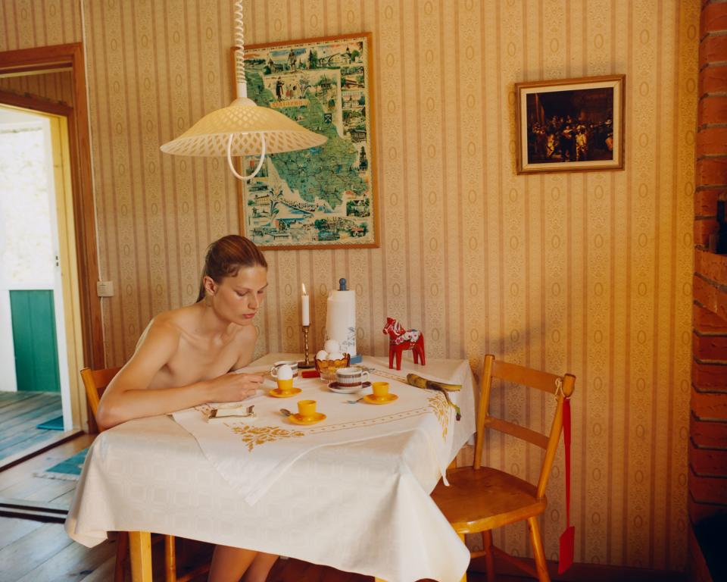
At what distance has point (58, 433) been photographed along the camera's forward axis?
4.15 meters

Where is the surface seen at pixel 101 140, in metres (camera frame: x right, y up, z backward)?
(-1.24, 0.71, -2.86)

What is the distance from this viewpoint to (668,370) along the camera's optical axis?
2295 mm

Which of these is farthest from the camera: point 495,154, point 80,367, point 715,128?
point 80,367

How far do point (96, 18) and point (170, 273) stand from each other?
1.22 m

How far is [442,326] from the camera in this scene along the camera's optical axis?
2510 millimetres

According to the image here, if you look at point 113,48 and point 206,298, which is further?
point 113,48

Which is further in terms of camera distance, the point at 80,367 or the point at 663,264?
the point at 80,367

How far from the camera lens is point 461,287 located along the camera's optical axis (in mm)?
2480

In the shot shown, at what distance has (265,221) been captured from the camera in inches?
105

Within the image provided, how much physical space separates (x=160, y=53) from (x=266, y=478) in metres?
2.12

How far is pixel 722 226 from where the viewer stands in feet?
6.07

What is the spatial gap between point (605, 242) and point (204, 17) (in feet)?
6.37

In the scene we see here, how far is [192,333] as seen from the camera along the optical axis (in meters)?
2.09

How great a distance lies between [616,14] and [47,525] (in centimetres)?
327

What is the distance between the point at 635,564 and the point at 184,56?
2840 millimetres

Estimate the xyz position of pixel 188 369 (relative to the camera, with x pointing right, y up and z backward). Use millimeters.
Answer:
(-606, -272, -2105)

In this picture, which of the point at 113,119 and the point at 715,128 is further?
the point at 113,119

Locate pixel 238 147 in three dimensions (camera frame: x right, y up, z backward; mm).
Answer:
(-461, 528, -2230)

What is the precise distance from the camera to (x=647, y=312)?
230cm

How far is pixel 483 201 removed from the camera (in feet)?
7.95

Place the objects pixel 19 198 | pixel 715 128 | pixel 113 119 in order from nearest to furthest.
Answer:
pixel 715 128 → pixel 113 119 → pixel 19 198

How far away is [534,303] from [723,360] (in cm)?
67
